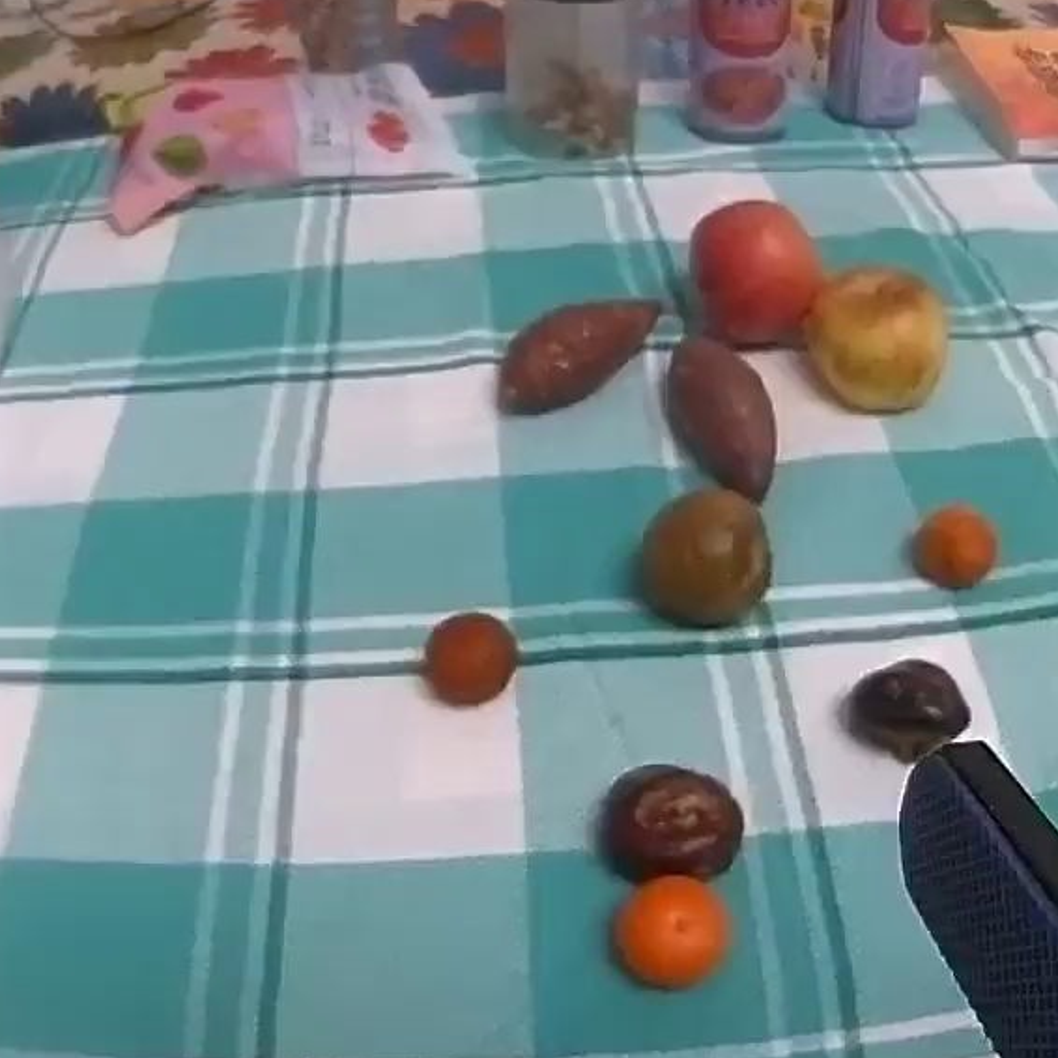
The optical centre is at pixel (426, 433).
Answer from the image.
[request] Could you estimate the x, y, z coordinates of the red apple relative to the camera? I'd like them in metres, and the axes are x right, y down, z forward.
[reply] (0.151, -0.077, 0.505)
